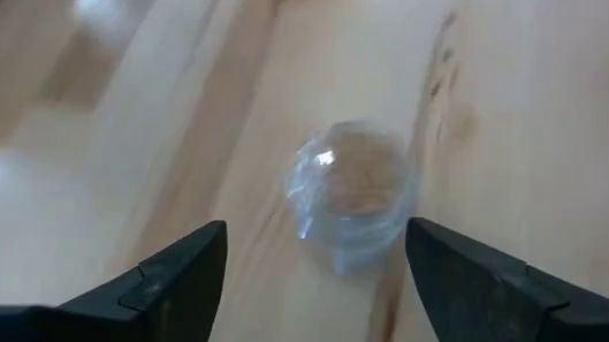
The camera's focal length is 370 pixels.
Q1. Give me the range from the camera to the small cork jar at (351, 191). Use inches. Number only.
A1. 6.3

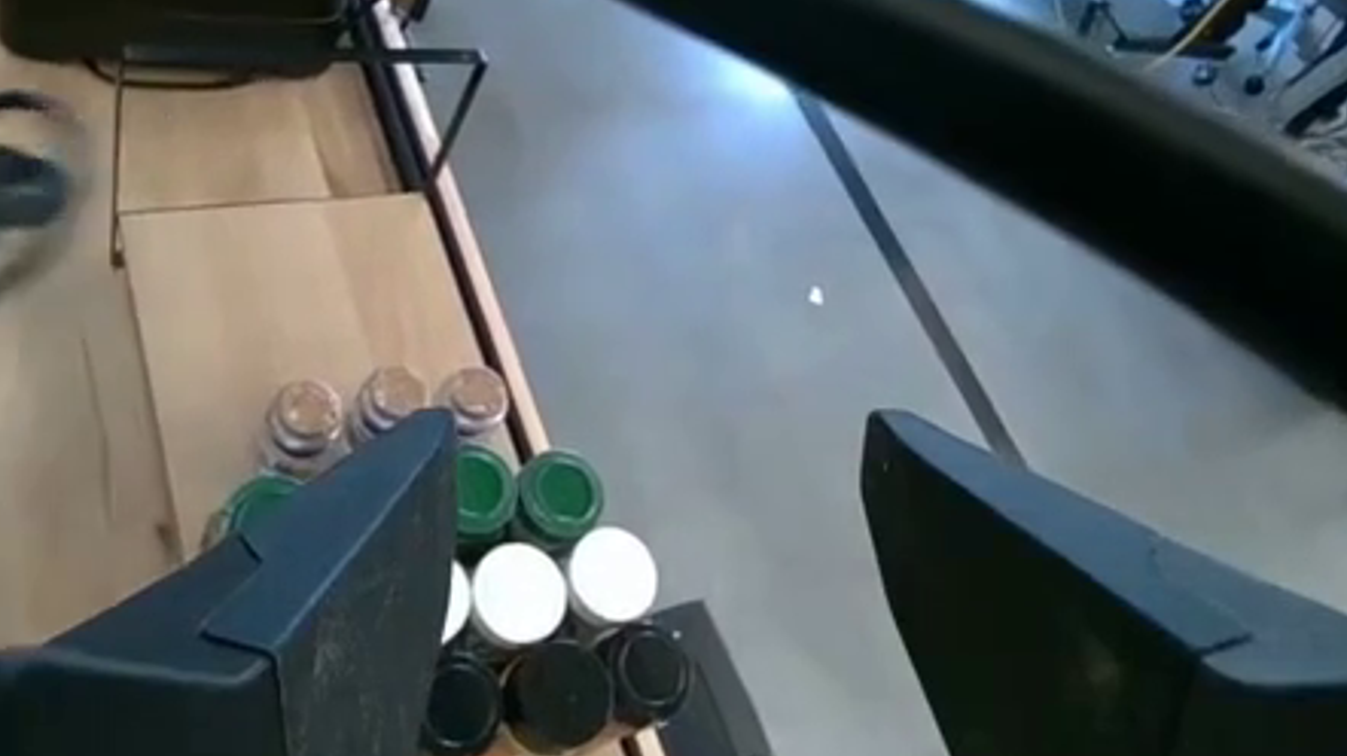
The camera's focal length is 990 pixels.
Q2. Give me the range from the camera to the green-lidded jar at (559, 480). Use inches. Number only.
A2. 19.0

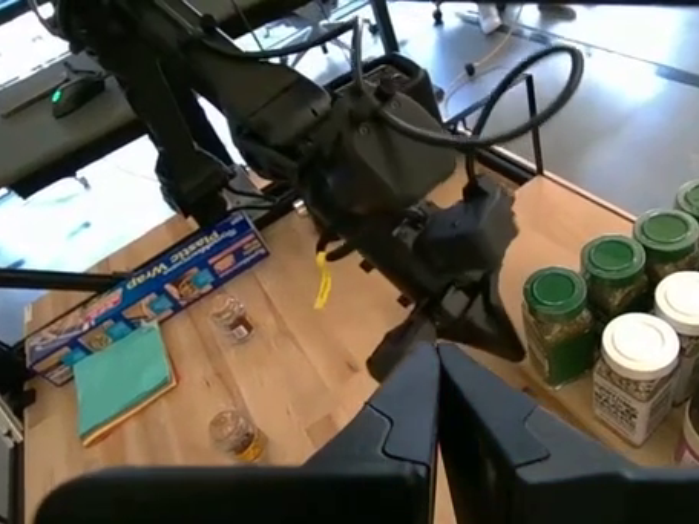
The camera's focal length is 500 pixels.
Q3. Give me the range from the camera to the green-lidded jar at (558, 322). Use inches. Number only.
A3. 14.1

